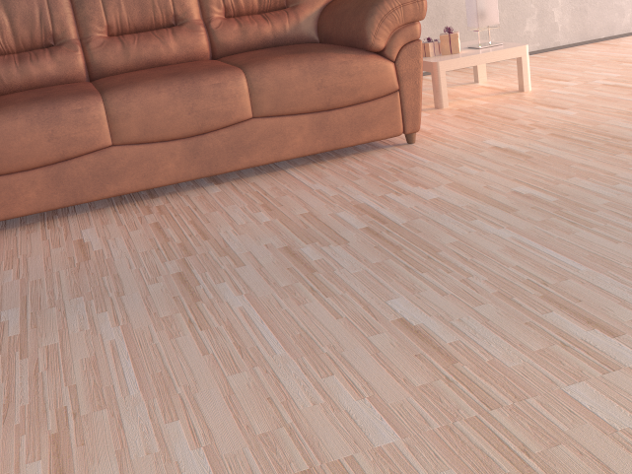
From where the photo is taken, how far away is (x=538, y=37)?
18.9ft

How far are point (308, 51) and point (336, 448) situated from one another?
236cm

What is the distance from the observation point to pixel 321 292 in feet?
7.51

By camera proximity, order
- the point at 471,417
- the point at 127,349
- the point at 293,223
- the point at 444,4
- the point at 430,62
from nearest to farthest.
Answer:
the point at 471,417, the point at 127,349, the point at 293,223, the point at 430,62, the point at 444,4

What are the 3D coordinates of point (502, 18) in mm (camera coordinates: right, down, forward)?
(1212, -1423, 5636)

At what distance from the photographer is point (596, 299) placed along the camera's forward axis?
2.00 meters

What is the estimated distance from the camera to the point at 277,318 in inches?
85.2

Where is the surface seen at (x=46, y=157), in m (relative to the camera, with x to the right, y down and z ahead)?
(-1.00, -0.30, 3.27)

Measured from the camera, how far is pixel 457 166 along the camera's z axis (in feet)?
10.8

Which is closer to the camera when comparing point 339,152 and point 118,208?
point 118,208

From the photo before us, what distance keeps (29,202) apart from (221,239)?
91cm

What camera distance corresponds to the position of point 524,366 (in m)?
1.75

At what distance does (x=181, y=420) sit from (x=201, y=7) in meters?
2.69

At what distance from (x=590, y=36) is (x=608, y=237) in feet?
12.8

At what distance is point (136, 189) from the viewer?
343cm

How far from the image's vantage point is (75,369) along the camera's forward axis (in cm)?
206

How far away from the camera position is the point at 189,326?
220 centimetres

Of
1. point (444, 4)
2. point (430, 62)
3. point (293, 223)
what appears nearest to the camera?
point (293, 223)

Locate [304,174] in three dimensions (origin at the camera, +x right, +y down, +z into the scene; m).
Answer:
(-0.05, -0.25, 3.52)

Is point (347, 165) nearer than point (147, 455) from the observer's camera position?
No

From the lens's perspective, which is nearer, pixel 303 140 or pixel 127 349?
pixel 127 349

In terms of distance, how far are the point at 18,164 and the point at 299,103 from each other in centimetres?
110

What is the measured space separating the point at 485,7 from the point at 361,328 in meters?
2.98
